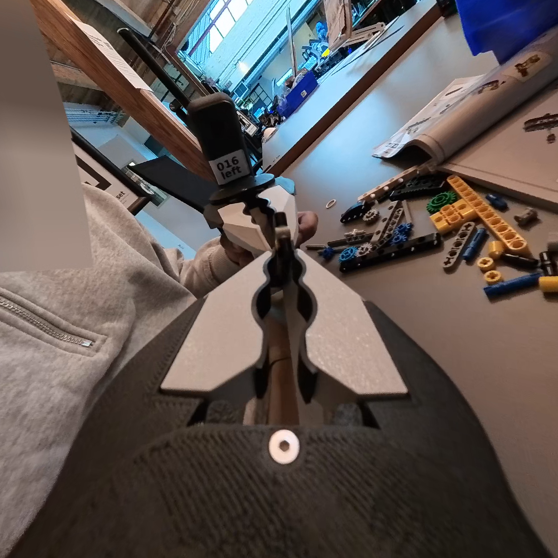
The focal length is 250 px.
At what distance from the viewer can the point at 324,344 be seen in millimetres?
77

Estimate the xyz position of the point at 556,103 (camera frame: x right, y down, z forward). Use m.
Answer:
(0.200, -0.126, 0.171)

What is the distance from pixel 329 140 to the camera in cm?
61.6

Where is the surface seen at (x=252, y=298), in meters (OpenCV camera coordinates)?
(-0.010, 0.007, 0.095)

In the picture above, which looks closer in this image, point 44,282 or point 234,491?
point 234,491

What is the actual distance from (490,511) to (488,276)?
0.130m

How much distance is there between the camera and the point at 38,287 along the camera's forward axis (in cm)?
20.9

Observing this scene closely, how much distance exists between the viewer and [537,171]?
150mm

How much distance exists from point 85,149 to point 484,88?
796mm

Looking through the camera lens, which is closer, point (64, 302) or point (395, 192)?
point (64, 302)

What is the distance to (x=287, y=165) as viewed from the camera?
769 millimetres

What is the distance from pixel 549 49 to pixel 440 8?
23.43 inches

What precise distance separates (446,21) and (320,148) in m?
0.369

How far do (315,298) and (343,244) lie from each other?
0.614 feet

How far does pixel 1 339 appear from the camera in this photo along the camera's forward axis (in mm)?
176

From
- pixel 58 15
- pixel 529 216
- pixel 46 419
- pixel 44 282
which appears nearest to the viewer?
pixel 529 216

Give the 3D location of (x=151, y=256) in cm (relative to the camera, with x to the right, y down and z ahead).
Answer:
(-17.2, -3.2, 34.6)

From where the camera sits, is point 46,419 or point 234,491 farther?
point 46,419

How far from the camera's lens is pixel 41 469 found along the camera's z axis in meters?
0.156

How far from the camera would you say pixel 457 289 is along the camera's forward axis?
149 millimetres

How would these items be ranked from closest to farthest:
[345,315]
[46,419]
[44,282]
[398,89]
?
[345,315]
[46,419]
[44,282]
[398,89]

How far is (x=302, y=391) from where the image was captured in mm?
81
